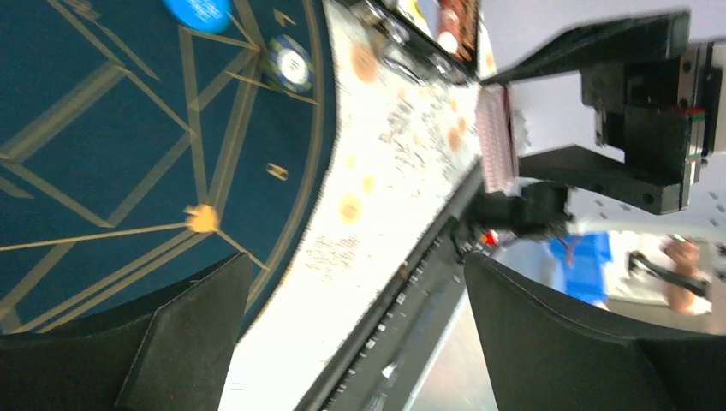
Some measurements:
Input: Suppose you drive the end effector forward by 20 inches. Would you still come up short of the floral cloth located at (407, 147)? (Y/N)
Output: N
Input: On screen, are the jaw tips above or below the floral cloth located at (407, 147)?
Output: below
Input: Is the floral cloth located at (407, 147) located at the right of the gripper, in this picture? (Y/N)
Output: Y
